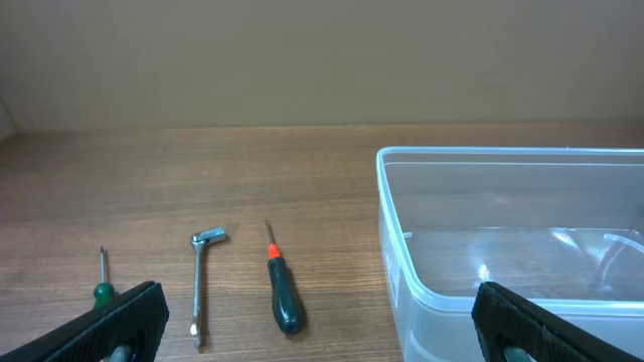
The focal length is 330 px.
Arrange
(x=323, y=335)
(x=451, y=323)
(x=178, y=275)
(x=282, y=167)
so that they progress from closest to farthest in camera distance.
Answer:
(x=451, y=323)
(x=323, y=335)
(x=178, y=275)
(x=282, y=167)

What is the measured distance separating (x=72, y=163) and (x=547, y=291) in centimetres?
64.7

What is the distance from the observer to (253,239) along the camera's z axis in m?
0.359

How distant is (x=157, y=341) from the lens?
92mm

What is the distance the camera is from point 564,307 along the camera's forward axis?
6.78 inches

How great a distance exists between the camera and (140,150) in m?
0.540

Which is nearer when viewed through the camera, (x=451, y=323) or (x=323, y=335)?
(x=451, y=323)

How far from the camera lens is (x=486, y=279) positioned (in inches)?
12.26

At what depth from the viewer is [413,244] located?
1.152 feet

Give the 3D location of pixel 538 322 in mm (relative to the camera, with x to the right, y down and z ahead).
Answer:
(46, 30, 69)

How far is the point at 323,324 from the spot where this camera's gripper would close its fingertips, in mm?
197

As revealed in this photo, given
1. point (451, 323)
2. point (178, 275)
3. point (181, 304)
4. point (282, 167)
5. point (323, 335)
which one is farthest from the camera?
point (282, 167)

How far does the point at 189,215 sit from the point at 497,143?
1.640ft

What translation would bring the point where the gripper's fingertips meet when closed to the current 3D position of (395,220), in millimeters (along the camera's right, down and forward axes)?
(52, -7, 134)

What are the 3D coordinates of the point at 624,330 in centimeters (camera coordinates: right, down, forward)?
(16.4, 8.1, 17.6)

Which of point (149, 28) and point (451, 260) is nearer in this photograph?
point (451, 260)

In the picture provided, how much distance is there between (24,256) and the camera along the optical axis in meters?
0.338

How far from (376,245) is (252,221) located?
5.80 inches

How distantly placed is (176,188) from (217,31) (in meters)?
0.270

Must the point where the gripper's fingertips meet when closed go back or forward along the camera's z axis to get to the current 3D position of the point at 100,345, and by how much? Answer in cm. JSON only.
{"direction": "back", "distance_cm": 2.7}

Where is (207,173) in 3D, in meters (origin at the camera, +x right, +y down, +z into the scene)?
(-0.169, -0.013, 0.477)

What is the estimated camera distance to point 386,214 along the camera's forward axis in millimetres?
238

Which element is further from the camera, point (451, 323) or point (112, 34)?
point (112, 34)

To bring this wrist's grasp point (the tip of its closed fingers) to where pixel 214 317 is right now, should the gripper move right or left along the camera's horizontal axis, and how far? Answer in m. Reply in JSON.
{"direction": "left", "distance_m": 0.092}

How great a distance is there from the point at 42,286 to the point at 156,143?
1.004ft

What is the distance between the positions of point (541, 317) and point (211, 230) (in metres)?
0.333

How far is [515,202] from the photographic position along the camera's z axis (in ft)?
1.136
